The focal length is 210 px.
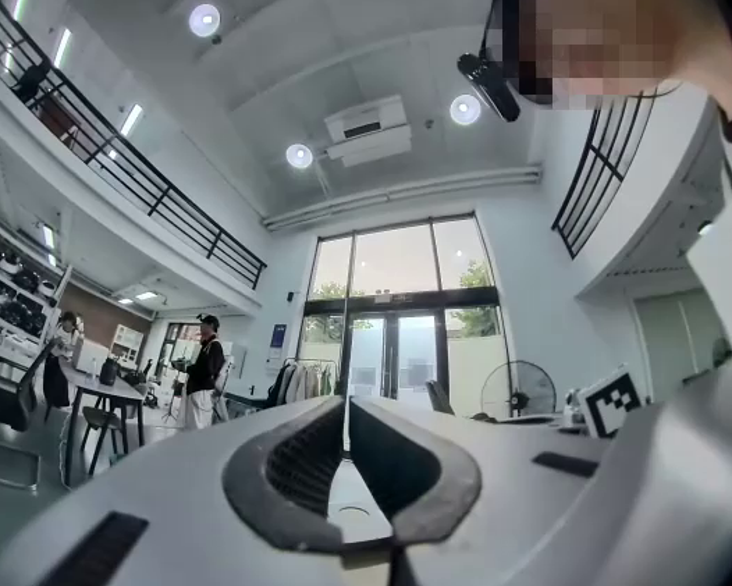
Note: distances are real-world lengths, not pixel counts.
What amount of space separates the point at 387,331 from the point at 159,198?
4.361 metres

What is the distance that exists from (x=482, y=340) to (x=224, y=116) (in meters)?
6.607

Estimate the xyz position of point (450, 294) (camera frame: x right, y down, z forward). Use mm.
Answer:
(1374, 24, 3344)

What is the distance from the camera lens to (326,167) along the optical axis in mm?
4397

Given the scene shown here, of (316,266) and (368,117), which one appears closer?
(368,117)

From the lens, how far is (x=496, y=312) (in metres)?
3.077

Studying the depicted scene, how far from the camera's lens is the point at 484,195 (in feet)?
12.466

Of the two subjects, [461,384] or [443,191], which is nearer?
[461,384]

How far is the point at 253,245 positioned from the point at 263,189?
1.487m

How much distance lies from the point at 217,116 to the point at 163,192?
225.8cm

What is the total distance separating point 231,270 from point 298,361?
2.302 m

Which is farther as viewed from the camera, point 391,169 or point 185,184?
point 391,169

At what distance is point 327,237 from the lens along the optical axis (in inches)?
188.40

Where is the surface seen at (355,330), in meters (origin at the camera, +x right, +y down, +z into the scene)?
(-0.177, 0.659, 3.626)

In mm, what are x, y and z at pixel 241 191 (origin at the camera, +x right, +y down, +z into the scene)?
(-2732, -2287, 3907)

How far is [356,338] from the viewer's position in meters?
3.547

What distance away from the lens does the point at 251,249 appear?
168.34 inches

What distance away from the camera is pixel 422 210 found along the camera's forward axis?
13.229 feet

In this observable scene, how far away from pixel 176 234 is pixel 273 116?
123.51 inches

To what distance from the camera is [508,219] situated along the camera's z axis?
342.4cm

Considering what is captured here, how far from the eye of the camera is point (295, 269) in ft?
14.059
